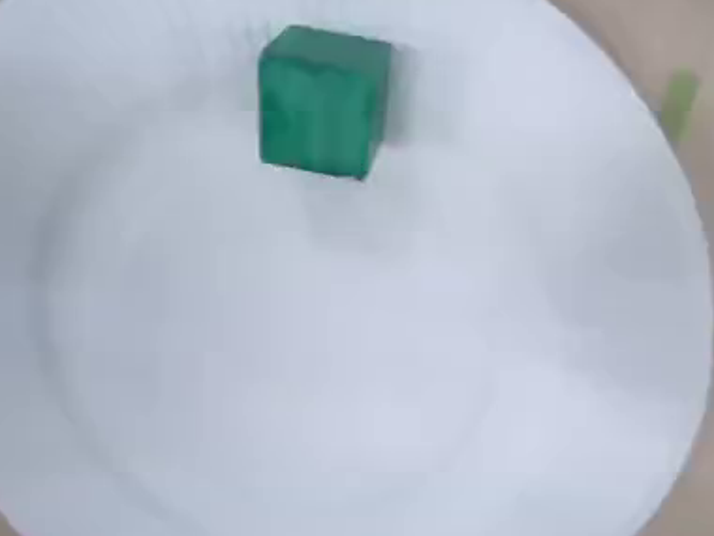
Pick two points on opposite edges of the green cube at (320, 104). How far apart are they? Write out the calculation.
True span ≈ 2.5 cm
Edge pixels: (311, 171), (331, 31)
Apparent span = √((331 − 311)² + (171 − 31)²) = 141 px
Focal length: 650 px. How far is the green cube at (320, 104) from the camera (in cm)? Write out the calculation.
Depth = focal length × true span / apparent span = 650 × 2.5 / 141 = 11.5 cm
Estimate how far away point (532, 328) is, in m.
0.145
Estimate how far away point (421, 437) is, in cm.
16.4
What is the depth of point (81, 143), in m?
0.142
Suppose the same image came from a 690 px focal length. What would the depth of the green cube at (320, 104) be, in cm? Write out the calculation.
Depth = focal length × true span / apparent span = 690 × 2.5 / 141 = 12.2 cm
